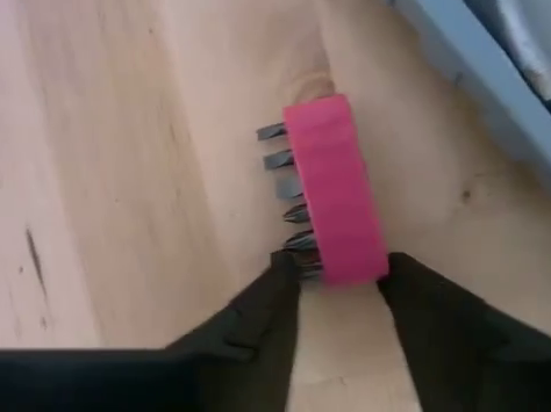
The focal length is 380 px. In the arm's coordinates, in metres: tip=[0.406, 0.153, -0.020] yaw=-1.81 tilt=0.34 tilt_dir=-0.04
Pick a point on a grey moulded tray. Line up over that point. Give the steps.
Grey moulded tray: at (462, 51)
Going straight down, the gripper lands at: (351, 272)
Offset right in the image ≈ 0.023 m
Offset up in the image ≈ 0.053 m
Image right, in the arm's axes = (cos(yaw), sin(yaw)) = (cos(-1.81), sin(-1.81)) = (-0.237, -0.972)
Image up, in the arm's axes = (-sin(yaw), cos(yaw)) = (0.972, -0.237)
Move = offset right × image right + offset up × image up = 0.023 × (-0.237, -0.972) + 0.053 × (0.972, -0.237) = (0.046, -0.035) m
Target = tip + move = (0.406, 0.153) + (0.046, -0.035) = (0.452, 0.118) m
Distance to move = √(0.046² + (-0.035)²) = 0.058 m
Lined up before moving (within 0.02 m)? 0.058 ≥ 0.02, so no
